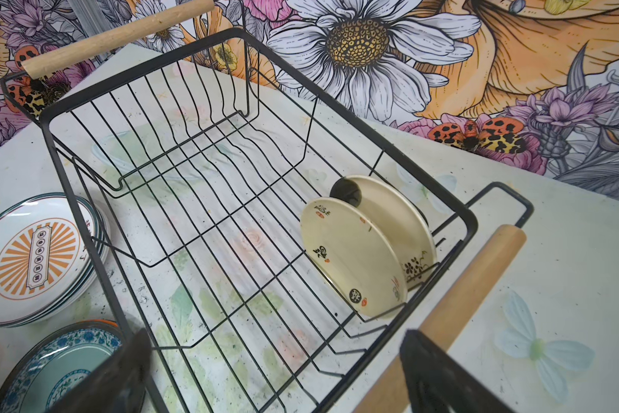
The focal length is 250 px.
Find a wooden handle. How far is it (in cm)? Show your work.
Position in the image: (57, 59)
Edge pixels: (26, 71), (214, 3)
Apparent span = sqrt((214 - 26)^2 + (71 - 3)^2) = 200 px
True span ≈ 24.7 cm
Depth = focal length * true span / apparent span = 250 * 24.7 / 200 = 30.9 cm
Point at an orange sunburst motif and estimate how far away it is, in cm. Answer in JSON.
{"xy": [14, 267], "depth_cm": 35.7}
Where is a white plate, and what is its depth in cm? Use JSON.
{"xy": [4, 289], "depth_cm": 34.3}
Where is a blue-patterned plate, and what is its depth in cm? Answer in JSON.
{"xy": [69, 353], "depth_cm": 31.6}
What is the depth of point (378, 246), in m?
0.268
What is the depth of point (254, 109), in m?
0.543
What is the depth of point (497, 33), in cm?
35.1
